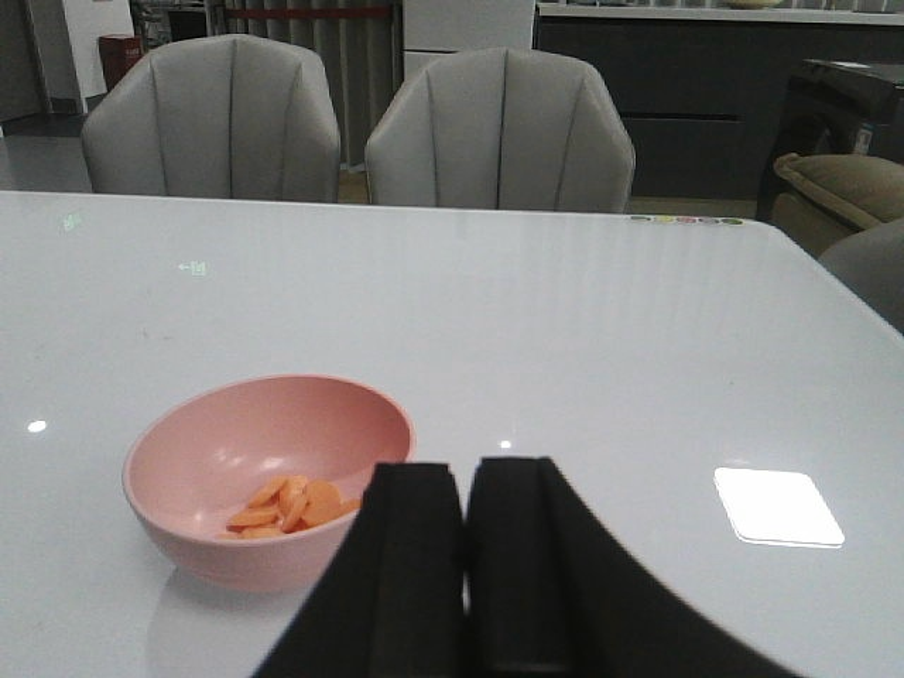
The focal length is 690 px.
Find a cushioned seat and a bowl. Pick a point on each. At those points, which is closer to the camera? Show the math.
Cushioned seat: pixel (223, 116), depth ~ 134.8 cm
Bowl: pixel (192, 469), depth ~ 37.4 cm
Depths: 37.4 < 134.8
Closer: bowl
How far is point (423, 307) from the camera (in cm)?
63.3
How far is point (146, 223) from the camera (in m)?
0.83
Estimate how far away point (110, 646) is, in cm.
30.1
